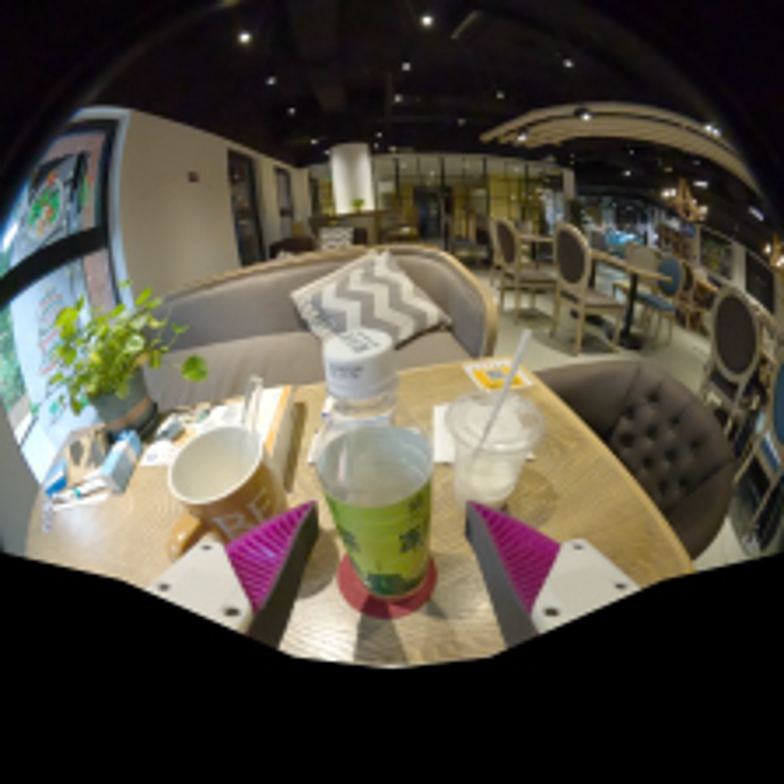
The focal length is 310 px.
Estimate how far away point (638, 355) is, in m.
1.941
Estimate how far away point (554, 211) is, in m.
4.591
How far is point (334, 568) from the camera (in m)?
0.248
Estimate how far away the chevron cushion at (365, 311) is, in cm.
122.5
